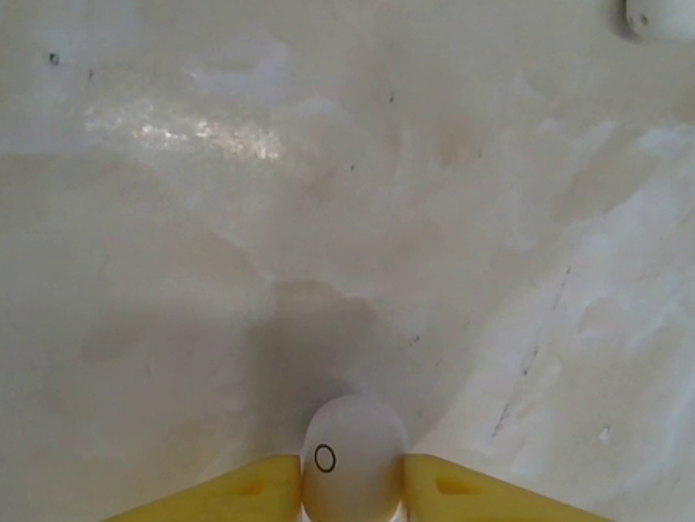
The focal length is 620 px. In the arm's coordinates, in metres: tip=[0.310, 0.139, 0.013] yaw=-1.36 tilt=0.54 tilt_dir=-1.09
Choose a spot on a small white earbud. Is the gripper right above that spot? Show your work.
Small white earbud: pixel (349, 466)
Going straight down, the gripper lands at: (350, 485)
Error right in the image: about -0.003 m
Error up in the image: about 0.007 m
Image right, in the arm's axes = (cos(yaw), sin(yaw)) = (cos(-1.36), sin(-1.36)) = (0.209, -0.978)
Image up, in the arm's axes = (-sin(yaw), cos(yaw)) = (0.978, 0.209)
Move = error right * image right + error up * image up = -0.003 * (0.209, -0.978) + 0.007 * (0.978, 0.209) = (0.006, 0.004) m
Goal = tip + move = (0.310, 0.139) + (0.006, 0.004) = (0.316, 0.143) m
Length of the move = sqrt(0.006^2 + 0.004^2) = 0.007 m
Lined up (within 0.02 m)? 0.007 < 0.02, so yes
